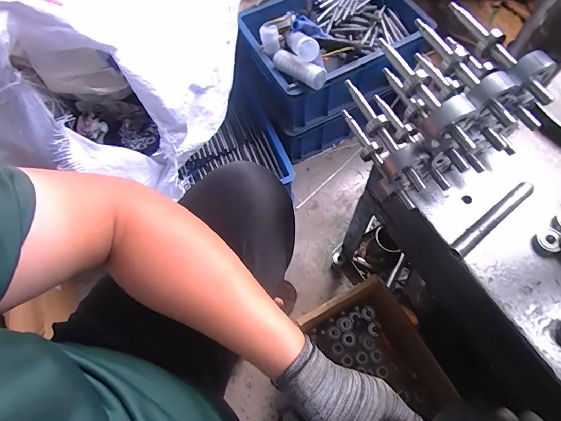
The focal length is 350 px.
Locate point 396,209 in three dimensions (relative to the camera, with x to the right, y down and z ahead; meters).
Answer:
(0.177, -0.002, 0.521)

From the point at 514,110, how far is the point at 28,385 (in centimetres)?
50.7

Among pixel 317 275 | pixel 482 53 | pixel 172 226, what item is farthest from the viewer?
pixel 317 275

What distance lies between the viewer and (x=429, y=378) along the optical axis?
713mm

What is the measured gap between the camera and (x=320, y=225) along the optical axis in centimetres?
92.5

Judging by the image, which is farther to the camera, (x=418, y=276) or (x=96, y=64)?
(x=418, y=276)

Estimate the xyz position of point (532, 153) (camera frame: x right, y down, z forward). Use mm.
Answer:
(347, -78, 464)

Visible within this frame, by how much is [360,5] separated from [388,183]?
73.1cm

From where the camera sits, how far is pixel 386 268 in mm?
819

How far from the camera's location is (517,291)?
1.305 ft

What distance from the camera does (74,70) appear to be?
573 millimetres

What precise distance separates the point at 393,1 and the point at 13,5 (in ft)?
2.684

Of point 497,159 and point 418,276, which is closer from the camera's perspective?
point 497,159

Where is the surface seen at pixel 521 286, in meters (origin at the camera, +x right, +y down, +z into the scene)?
(0.286, 0.090, 0.400)

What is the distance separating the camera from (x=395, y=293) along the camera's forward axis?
796mm

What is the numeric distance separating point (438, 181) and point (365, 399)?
26.6 centimetres

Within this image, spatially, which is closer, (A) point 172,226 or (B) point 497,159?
(A) point 172,226

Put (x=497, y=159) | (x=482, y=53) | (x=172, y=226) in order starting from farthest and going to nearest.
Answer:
(x=497, y=159), (x=482, y=53), (x=172, y=226)

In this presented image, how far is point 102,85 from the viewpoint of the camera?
593 millimetres

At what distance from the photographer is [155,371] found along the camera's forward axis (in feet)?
1.200

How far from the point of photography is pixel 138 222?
0.336m

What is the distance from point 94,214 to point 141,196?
5.1 cm

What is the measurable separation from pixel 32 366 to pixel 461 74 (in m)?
0.458
